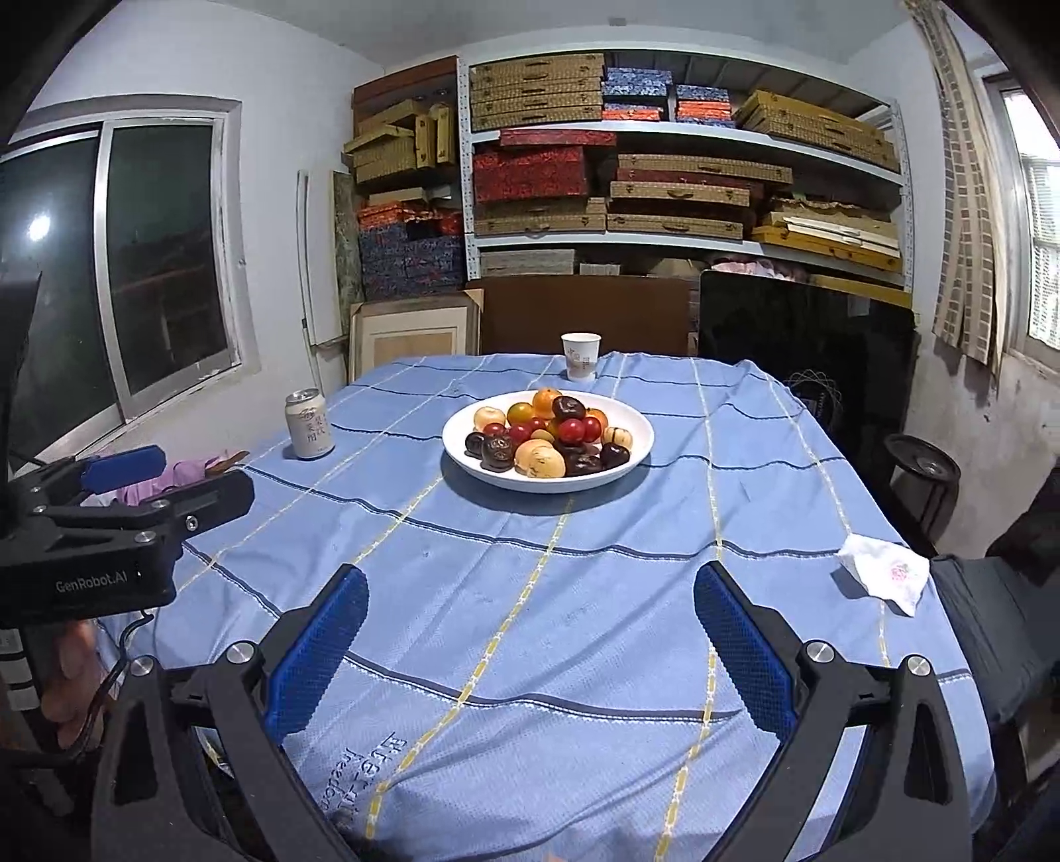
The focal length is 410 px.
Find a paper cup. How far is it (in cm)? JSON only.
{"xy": [580, 345], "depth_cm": 72.7}
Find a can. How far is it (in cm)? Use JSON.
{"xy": [307, 408], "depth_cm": 50.0}
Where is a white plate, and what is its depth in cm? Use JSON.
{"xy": [620, 414], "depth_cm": 54.9}
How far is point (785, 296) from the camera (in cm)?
120.3
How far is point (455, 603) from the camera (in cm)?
30.0
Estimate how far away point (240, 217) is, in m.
1.06
